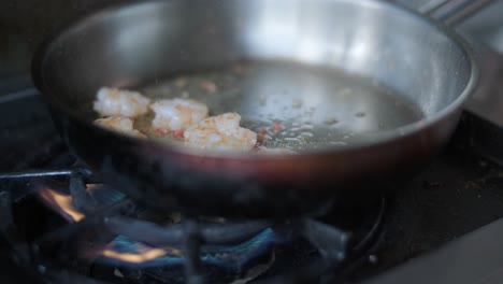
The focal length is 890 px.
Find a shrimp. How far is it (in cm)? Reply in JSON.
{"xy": [220, 133], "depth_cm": 51.7}
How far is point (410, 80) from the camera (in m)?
0.589
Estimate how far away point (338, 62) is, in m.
0.619
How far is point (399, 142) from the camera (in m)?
0.413
